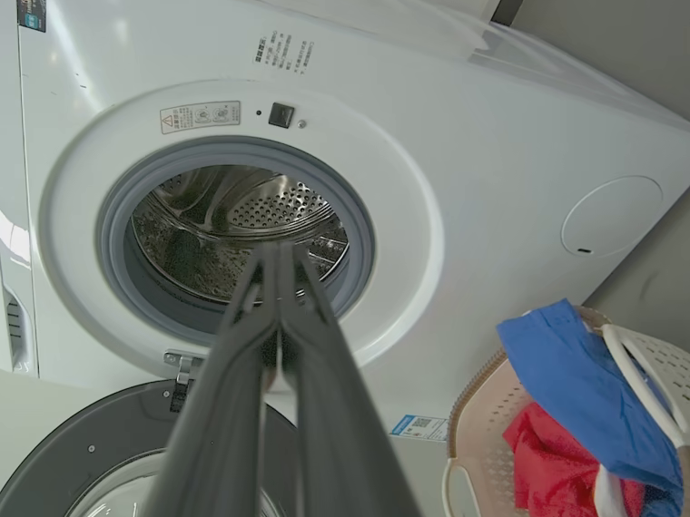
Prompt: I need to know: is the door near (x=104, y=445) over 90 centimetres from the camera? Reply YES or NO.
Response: NO

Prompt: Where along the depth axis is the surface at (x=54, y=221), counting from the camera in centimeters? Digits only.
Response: 47.4

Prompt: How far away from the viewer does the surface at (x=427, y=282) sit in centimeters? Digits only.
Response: 59.1

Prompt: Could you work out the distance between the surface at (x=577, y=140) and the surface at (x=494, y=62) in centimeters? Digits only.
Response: 11.4

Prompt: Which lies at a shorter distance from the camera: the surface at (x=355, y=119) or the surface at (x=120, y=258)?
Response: surface at (x=355, y=119)

